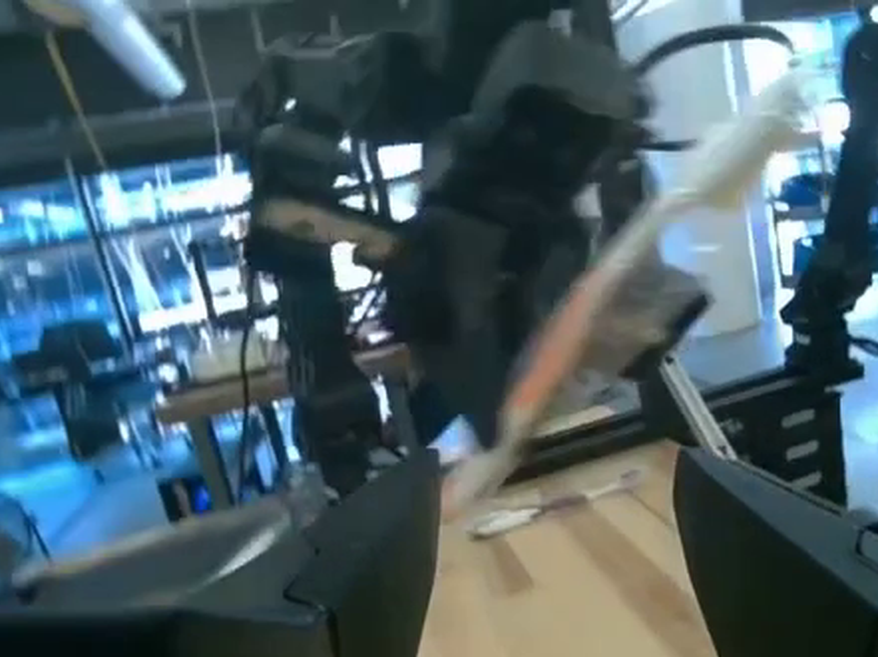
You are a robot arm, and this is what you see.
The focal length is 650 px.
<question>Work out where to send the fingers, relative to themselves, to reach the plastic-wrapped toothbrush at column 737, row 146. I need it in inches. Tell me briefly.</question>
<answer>1.6 inches right, 2.1 inches up and 2.1 inches forward from the fingertips.</answer>
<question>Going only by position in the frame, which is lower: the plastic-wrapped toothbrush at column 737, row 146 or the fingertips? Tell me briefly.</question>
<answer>In the frame, the fingertips appear lower than the plastic-wrapped toothbrush at column 737, row 146.</answer>
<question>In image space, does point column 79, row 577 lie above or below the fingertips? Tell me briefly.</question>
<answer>Point column 79, row 577 appears below the fingertips in the photo.</answer>
